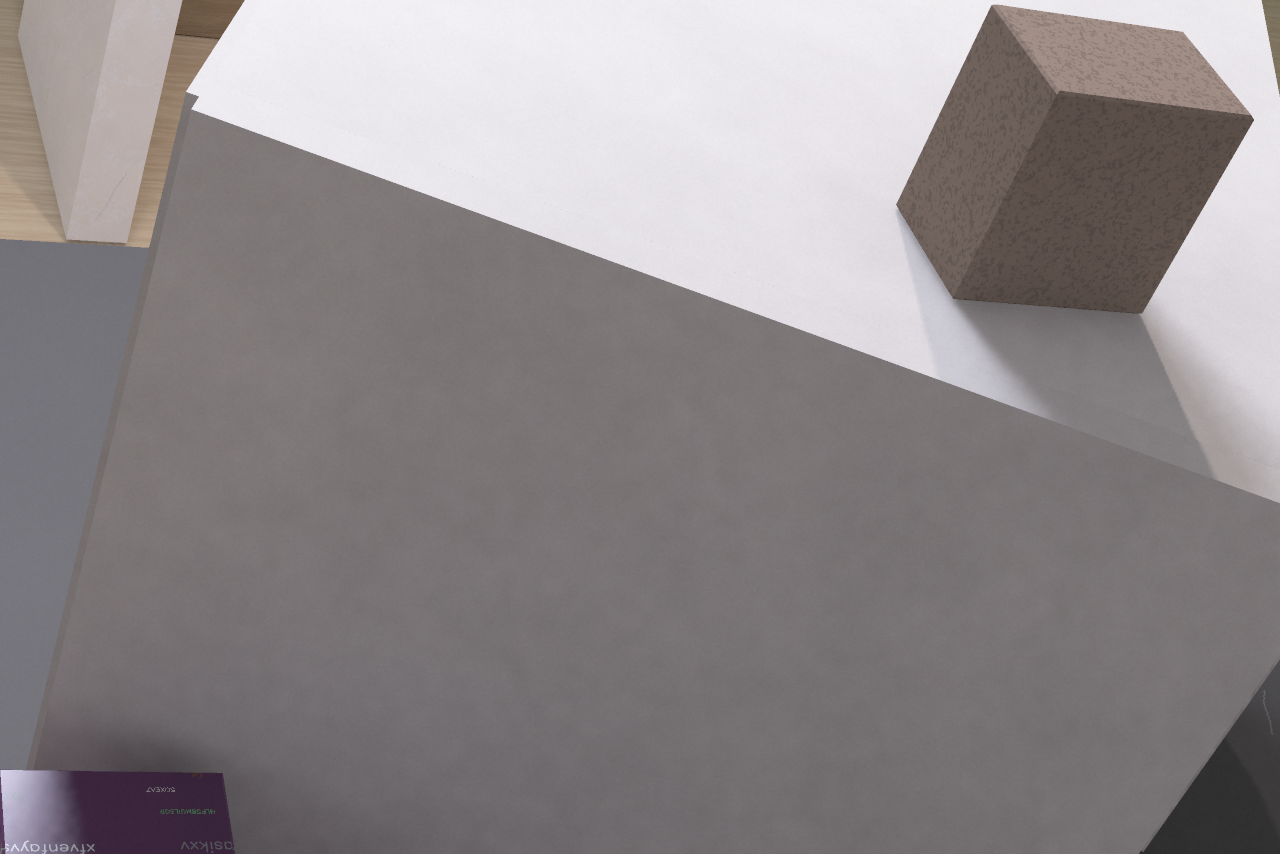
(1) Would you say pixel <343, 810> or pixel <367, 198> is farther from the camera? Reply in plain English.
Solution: Ranking pixel <343, 810> and pixel <367, 198> by depth, the farther comes out as pixel <343, 810>.
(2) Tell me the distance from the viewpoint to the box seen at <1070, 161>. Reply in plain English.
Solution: Along the camera's viewing axis, the box seen at <1070, 161> is 56.9 centimetres out.
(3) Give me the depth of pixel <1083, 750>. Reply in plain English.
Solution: Measured from the camera, pixel <1083, 750> is 62.4 centimetres away.
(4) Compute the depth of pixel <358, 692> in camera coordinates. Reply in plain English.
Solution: In this image, the depth of pixel <358, 692> is roughly 64.9 centimetres.
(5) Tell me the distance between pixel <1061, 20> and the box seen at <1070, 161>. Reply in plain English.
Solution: From pixel <1061, 20> to the box seen at <1070, 161> it is 4.1 centimetres.
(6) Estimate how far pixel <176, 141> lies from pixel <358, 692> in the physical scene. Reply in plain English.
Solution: The real-world distance between pixel <358, 692> and pixel <176, 141> is approximately 17.6 centimetres.
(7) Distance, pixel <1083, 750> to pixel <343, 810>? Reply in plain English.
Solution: Between pixel <1083, 750> and pixel <343, 810>, the distance is 22.0 centimetres.
